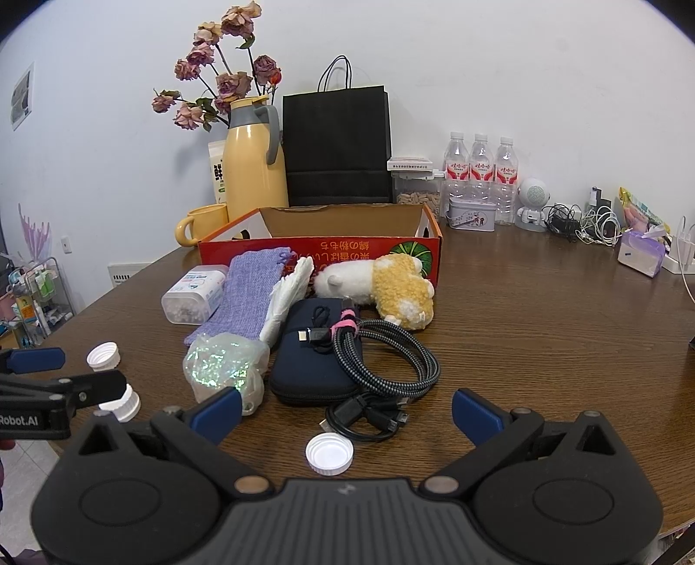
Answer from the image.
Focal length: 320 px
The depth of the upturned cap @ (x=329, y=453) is 0.194 m.
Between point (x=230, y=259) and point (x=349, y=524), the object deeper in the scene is point (x=230, y=259).
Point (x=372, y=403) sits 0.225 m from the camera.
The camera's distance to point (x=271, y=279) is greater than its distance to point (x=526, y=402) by 0.114 m.
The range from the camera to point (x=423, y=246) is 0.379 m.
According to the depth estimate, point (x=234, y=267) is 0.383 m from the camera.
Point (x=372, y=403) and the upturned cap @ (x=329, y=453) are 0.049 m apart.
